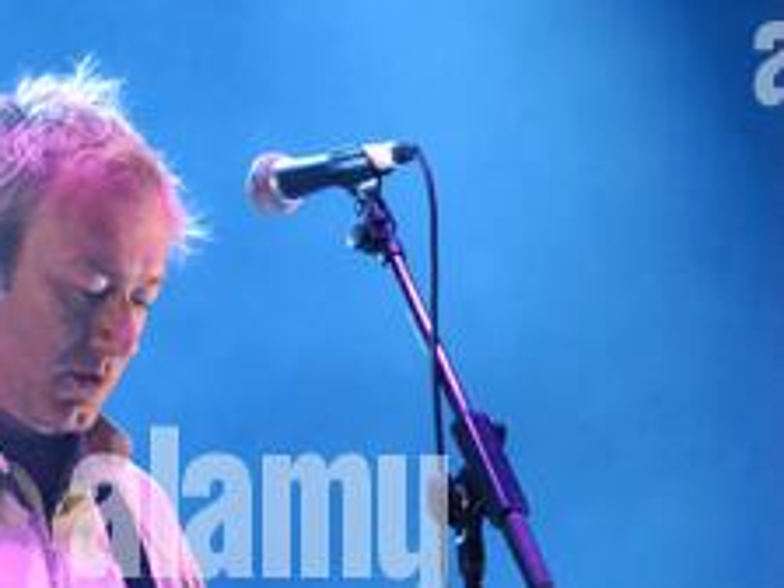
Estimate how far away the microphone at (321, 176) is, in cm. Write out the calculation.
Edge pixels: (248, 176), (419, 158)
True size across the line of sight ≈ 18.5 cm
Apparent size = √((419 - 248)² + (176 - 158)²) = 172 px
Focal length ≈ 4860 px
Depth = focal length × true size / apparent size = 4860 × 18.5 / 172 = 522.7 cm
